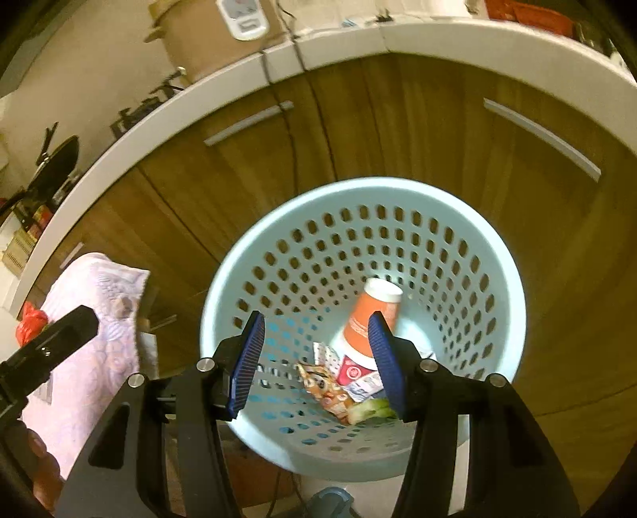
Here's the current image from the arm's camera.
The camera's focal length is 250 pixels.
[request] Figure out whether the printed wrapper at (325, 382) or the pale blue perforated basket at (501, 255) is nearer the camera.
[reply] The pale blue perforated basket is closer.
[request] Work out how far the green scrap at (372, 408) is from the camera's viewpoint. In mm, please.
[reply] Approximately 252 mm.
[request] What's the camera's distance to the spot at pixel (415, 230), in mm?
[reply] Around 255 mm.
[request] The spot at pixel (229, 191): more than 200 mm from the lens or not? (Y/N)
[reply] Y.
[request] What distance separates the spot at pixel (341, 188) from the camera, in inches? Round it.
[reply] Estimated at 10 in.
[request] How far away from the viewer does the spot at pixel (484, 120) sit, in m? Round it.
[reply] Around 0.20 m.
